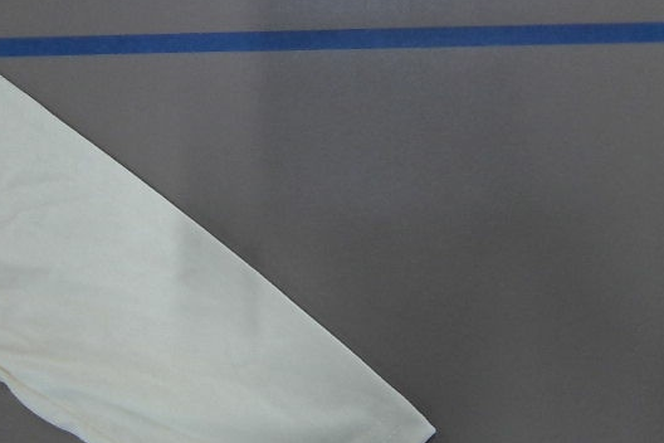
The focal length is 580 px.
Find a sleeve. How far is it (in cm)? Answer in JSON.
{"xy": [122, 324], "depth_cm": 27.9}
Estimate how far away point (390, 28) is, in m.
0.285
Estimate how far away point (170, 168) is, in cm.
28.6
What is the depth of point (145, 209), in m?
0.283
